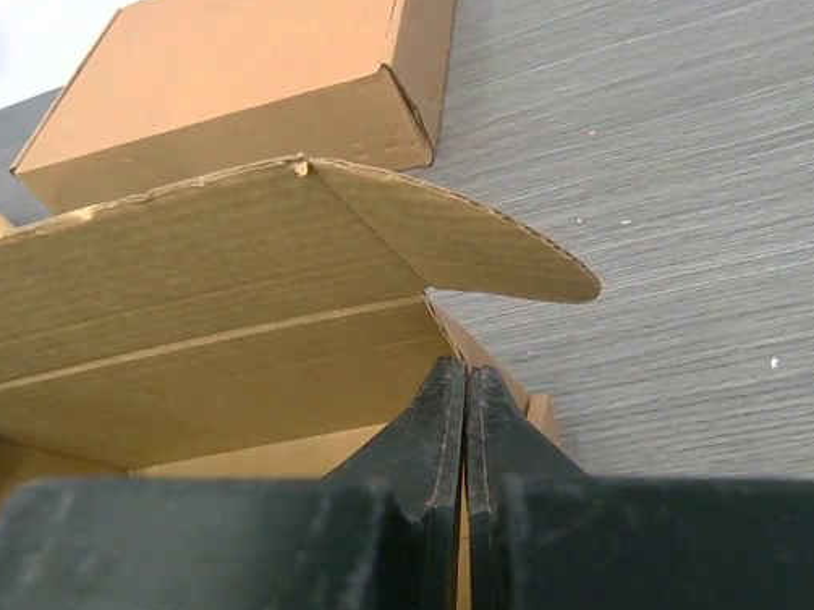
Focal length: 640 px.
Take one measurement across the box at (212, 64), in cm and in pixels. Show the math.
Real span ~ 26.4 cm
Opposite edges: (71, 82), (450, 34)
Span in the image = sqrt((450 - 71)**2 + (82 - 34)**2) = 382 px
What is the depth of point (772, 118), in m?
0.289
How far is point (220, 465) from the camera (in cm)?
24.3
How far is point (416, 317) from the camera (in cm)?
15.4
